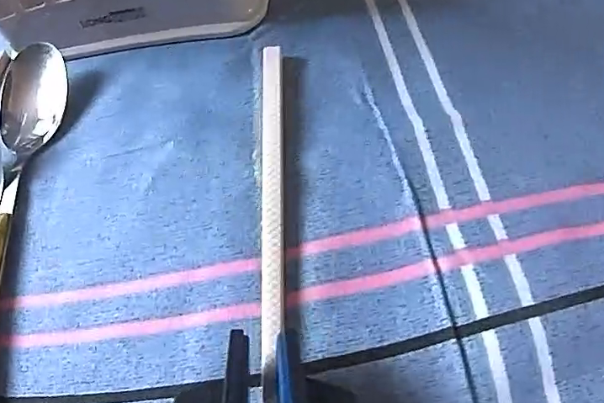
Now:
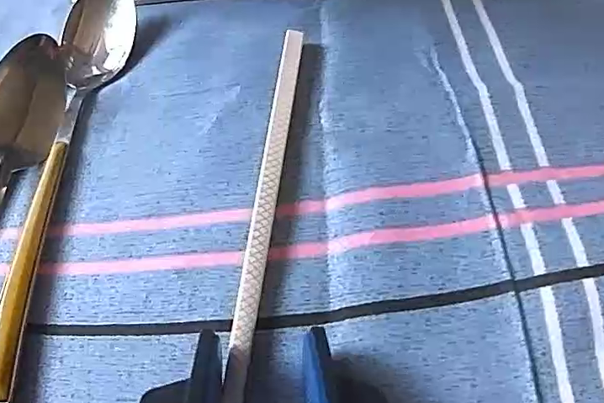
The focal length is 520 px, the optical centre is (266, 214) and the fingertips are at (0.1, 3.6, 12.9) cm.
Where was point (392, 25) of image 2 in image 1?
[325, 61]
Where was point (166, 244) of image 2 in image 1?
[111, 312]
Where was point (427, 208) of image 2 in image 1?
[364, 257]
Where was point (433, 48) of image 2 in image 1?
[367, 82]
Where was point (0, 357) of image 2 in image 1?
out of view
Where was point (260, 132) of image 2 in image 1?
[193, 189]
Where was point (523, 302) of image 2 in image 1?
[466, 348]
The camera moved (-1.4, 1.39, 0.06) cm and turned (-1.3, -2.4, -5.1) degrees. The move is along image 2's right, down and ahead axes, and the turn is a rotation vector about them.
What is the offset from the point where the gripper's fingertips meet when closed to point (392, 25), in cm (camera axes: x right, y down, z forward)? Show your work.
Same point in image 1: (325, 61)
Lens distortion: too large to triangulate
Depth ≈ 19.3 cm
Right of the camera ≈ 5.0 cm
Down from the camera ≈ -7.5 cm
Offset = (right, down, depth) − fingertips = (5.0, -7.5, 19.3) − (0.1, 3.6, 12.9) = (4.9, -11.1, 6.4) cm
Would the fingertips close on that exact spot? no
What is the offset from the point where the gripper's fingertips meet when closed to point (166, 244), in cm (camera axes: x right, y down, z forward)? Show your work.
Same point in image 1: (111, 312)
Lens distortion: too large to triangulate
Depth ≈ 15.8 cm
Right of the camera = (x − centre x) × depth / focal length = (166 − 266) × 15.8 / 520 = -3.0 cm
Down from the camera = (y − centre y) × depth / focal length = (244 − 214) × 15.8 / 520 = 0.9 cm
Offset = (right, down, depth) − fingertips = (-3.0, 0.9, 15.8) − (0.1, 3.6, 12.9) = (-3.1, -2.7, 2.9) cm
Would the fingertips close on that exact spot? no
